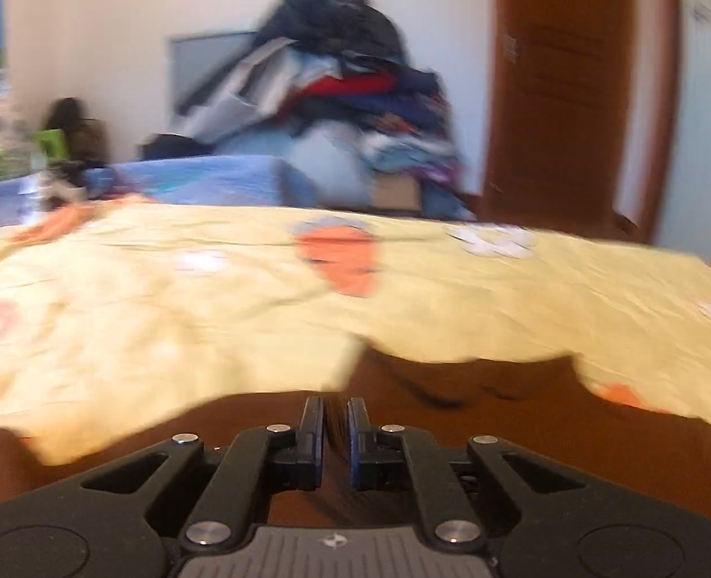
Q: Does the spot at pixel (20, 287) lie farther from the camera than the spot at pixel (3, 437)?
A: Yes.
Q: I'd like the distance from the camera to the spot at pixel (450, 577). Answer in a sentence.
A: In this image, the depth of the spot at pixel (450, 577) is roughly 1.9 inches.
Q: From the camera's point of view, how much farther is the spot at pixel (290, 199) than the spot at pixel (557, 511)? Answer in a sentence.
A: With the spot at pixel (557, 511) set to zero depth, the spot at pixel (290, 199) sits at 30.2 inches.
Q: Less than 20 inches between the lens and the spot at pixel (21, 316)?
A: Yes.
